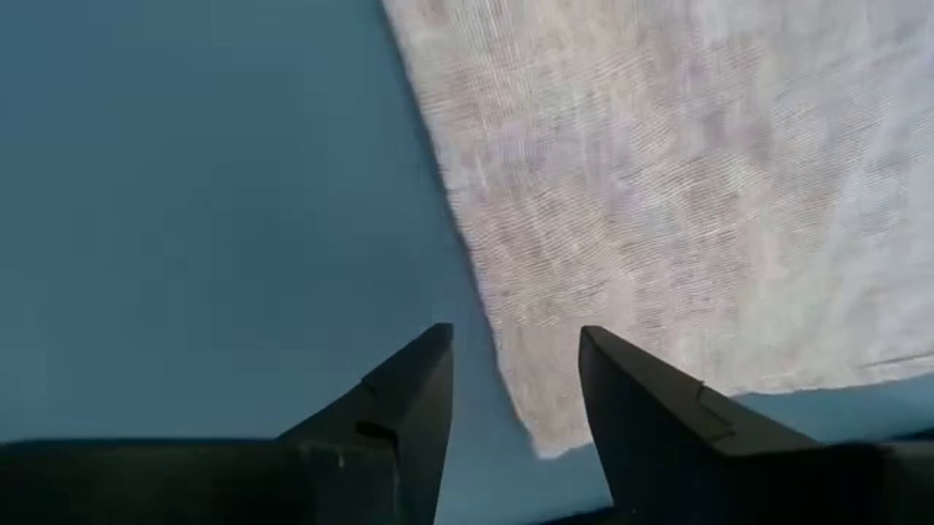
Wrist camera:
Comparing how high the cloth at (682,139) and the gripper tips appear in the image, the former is higher.
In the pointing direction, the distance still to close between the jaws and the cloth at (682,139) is 4.3 centimeters.
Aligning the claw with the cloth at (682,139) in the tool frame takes 5.1 centimeters right and 4.2 centimeters up.
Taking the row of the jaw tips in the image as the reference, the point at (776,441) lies below it.
